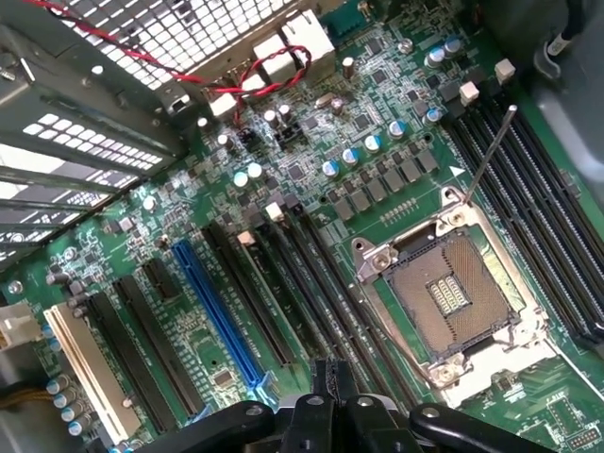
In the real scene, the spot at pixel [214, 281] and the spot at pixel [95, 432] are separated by 4.7 inches, point to point.
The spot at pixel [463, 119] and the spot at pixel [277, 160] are 4.1 inches apart.
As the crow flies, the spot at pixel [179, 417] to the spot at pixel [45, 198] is 5.6 inches.
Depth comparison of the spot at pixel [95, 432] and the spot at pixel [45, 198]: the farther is the spot at pixel [95, 432].
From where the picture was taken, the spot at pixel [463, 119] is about 7.8 inches away.
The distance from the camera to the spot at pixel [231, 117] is 8.3 inches.
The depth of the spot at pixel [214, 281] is 8.5 inches.
